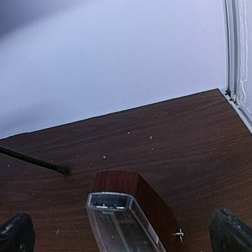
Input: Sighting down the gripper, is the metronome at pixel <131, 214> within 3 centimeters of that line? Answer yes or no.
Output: no
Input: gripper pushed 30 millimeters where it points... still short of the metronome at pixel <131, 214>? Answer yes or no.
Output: yes
